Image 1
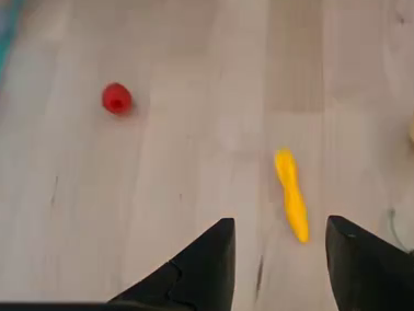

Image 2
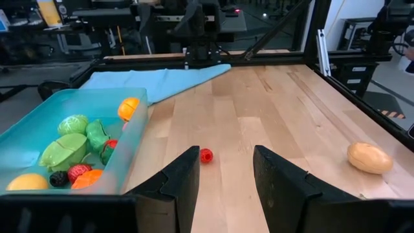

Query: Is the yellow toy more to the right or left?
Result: left
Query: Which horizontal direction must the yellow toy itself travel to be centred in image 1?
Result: left
